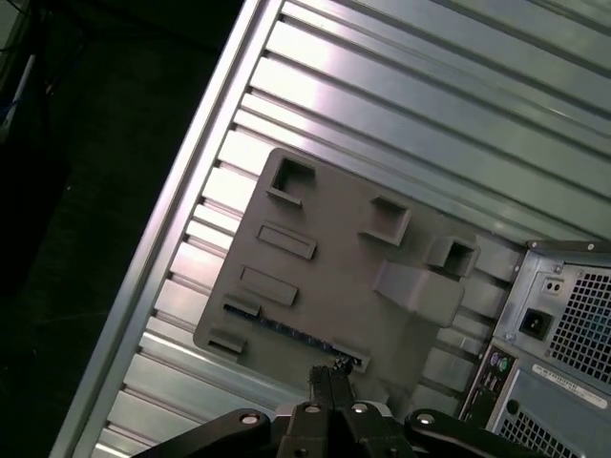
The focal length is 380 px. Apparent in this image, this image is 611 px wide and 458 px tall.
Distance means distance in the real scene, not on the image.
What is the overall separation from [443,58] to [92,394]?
1.575 feet

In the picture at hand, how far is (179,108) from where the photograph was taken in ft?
3.87

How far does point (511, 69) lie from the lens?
1.229ft

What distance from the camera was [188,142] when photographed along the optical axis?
0.37m

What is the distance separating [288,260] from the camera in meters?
0.36

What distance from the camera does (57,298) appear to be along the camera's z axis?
1169 millimetres

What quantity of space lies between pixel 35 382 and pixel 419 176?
1.34 meters

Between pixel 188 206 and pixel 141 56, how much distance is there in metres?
1.05

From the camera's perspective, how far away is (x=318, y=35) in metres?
0.38

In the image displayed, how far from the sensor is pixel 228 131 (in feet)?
1.22

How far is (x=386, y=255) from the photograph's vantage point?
1.196 ft

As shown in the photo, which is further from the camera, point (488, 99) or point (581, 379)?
point (488, 99)

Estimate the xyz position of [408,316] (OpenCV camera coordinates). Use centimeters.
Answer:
(9.9, 8.1, 36.5)

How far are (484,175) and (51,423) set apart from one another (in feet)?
4.64

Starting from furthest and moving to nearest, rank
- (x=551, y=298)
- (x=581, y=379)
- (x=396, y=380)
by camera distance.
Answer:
1. (x=396, y=380)
2. (x=551, y=298)
3. (x=581, y=379)

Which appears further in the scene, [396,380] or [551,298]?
[396,380]

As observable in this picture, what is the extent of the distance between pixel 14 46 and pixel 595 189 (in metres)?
1.39

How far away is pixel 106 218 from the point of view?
3.859 ft

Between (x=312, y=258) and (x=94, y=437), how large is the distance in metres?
0.28

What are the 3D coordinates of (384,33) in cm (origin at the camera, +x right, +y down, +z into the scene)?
(7.9, -19.9, 37.5)

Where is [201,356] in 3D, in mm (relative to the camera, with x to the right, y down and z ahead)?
(-101, 121, 368)

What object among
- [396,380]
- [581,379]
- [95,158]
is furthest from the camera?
[95,158]

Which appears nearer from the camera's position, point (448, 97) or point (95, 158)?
point (448, 97)
